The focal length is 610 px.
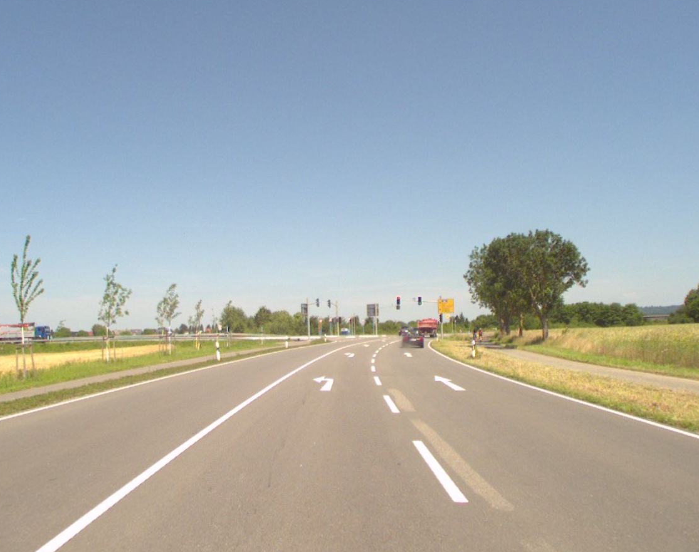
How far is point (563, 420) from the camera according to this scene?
411 inches

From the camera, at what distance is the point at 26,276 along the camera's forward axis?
25.9 meters

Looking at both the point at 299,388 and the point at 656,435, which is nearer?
the point at 656,435

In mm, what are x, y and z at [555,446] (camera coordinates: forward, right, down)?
(8060, 2623, 2196)

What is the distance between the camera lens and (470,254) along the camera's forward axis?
264 ft

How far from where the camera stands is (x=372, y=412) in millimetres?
11256

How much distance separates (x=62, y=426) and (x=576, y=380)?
13.8 m

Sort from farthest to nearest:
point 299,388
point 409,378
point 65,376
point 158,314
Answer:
point 158,314, point 65,376, point 409,378, point 299,388

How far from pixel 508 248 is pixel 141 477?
1880 inches

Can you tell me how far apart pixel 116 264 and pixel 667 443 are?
3230cm

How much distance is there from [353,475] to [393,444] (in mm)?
1803

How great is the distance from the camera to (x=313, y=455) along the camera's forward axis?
7.27m

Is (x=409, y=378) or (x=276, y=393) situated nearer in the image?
(x=276, y=393)

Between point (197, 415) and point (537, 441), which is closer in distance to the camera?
point (537, 441)

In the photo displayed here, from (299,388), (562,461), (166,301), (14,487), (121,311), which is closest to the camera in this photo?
(14,487)

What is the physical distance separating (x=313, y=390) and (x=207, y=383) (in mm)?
3914

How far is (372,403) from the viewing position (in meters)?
12.7

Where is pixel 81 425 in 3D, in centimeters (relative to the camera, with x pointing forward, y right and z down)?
(947, -446, 243)

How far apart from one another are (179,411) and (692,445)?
828 cm

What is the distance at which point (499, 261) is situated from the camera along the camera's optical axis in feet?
172

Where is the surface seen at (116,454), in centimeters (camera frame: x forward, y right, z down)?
(710, -289, 218)

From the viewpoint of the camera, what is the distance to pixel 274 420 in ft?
33.0

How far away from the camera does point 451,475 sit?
6.37 meters
